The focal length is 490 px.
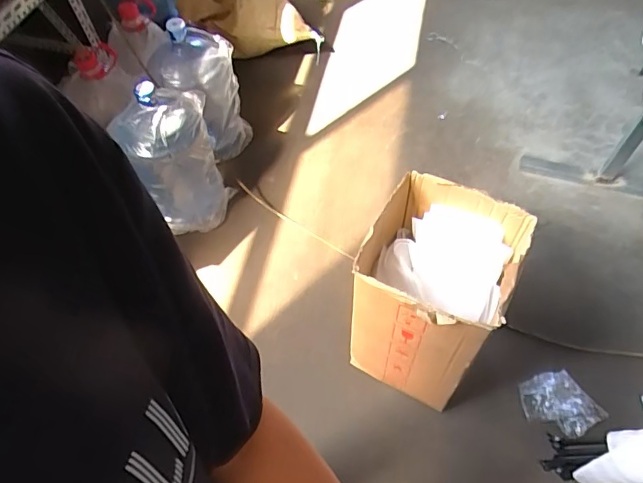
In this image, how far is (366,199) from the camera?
160.0 cm

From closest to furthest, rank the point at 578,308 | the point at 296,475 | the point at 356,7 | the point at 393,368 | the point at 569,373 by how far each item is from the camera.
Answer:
the point at 296,475
the point at 393,368
the point at 569,373
the point at 578,308
the point at 356,7

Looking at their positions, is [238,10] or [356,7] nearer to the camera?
[238,10]

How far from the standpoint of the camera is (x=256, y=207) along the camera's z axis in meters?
1.64

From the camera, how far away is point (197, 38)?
58.66 inches

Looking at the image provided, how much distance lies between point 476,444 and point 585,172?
100.2 centimetres

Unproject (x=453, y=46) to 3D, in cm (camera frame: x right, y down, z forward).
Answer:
(54.7, -80.7, 201.0)

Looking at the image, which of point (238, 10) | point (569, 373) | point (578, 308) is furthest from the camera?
point (238, 10)

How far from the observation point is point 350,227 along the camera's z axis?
1.55m

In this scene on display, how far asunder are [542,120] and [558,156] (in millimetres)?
144

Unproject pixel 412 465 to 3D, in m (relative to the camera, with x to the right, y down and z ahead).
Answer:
(0.239, 0.589, 1.274)

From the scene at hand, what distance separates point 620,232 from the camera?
60.68 inches

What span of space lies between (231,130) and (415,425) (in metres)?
1.16

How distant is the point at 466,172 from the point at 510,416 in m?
0.80

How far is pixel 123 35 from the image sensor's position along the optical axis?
4.740 ft

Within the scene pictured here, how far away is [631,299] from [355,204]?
886 millimetres

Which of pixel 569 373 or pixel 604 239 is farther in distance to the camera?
pixel 604 239

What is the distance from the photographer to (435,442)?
49.95 inches

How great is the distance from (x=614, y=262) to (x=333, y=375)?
0.92 m

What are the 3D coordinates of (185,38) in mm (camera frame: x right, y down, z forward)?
(-409, -609, 1455)

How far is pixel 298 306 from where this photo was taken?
4.780 ft

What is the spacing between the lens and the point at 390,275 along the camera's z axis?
3.801ft

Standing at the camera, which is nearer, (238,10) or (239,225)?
(239,225)
